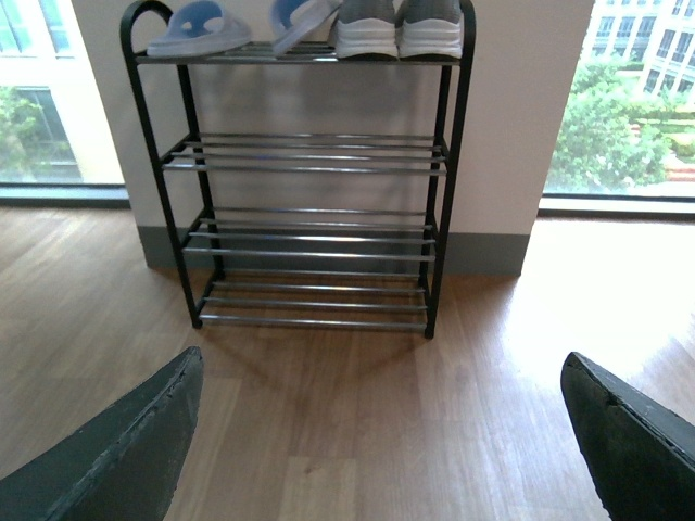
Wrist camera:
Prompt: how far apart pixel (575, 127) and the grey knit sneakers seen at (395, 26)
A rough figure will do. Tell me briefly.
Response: The distance is about 98 cm.

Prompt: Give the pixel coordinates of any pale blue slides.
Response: (201, 30)

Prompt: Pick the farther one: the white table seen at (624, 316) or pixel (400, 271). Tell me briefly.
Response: I can't find the white table in this picture.

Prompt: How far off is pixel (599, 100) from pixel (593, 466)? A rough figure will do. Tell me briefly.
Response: It's about 147 cm.

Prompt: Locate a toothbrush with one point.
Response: I can't answer that: there isn't a toothbrush in the photo.

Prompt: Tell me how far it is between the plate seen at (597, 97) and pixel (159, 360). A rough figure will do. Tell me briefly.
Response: I can't see the plate here.

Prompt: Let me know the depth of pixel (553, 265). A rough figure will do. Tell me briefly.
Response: Looks like 110 cm.

